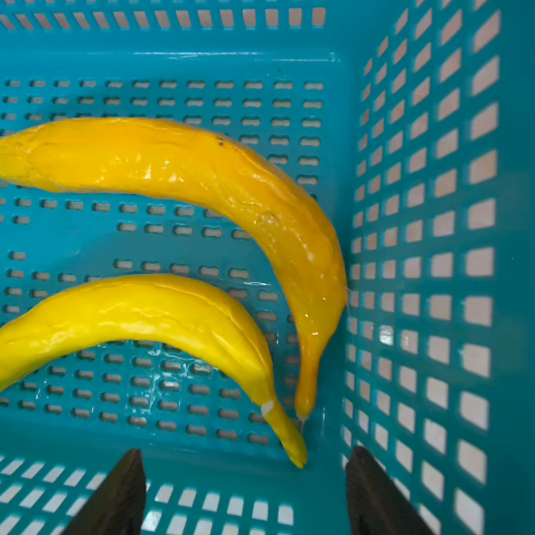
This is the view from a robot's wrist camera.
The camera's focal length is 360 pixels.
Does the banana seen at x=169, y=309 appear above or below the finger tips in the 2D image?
above

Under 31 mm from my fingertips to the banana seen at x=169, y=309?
no

